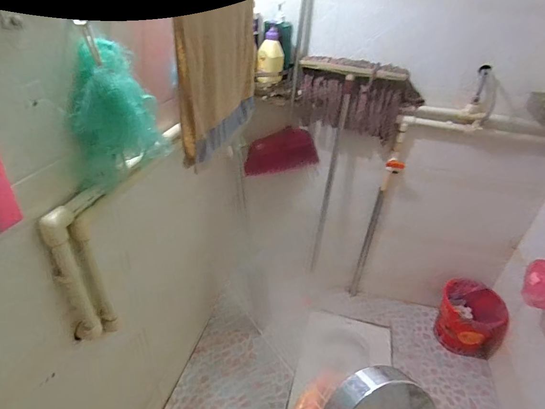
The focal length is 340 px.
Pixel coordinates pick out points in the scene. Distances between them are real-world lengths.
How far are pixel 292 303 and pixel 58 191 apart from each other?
1186mm

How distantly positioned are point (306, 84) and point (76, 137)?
89.9cm

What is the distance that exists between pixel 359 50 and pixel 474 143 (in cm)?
55.3

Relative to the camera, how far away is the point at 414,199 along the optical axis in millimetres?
1452

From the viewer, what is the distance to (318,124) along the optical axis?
1334 millimetres

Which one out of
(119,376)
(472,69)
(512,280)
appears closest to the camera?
(119,376)

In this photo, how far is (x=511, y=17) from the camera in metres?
1.166

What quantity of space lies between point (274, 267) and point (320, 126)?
0.652m

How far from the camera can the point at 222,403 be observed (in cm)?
125.6

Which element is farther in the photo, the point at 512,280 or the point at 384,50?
the point at 512,280

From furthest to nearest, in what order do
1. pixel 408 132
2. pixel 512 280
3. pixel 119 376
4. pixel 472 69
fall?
1. pixel 512 280
2. pixel 408 132
3. pixel 472 69
4. pixel 119 376

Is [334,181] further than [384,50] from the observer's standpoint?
Yes

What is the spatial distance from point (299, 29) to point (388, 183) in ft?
2.275

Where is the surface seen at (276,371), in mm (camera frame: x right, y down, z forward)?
(17, 696, 1408)

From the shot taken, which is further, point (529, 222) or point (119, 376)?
point (529, 222)

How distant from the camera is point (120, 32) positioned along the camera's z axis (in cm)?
67.8

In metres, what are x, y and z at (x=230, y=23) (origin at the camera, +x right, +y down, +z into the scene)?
(-0.077, -0.328, 0.612)

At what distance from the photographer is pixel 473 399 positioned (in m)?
1.346

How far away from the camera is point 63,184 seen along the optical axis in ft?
1.884

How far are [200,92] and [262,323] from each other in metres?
1.156

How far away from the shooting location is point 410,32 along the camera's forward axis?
1163 mm

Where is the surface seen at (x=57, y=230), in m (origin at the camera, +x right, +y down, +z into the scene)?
(-0.351, 0.042, 0.549)

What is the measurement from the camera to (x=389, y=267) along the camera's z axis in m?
1.654
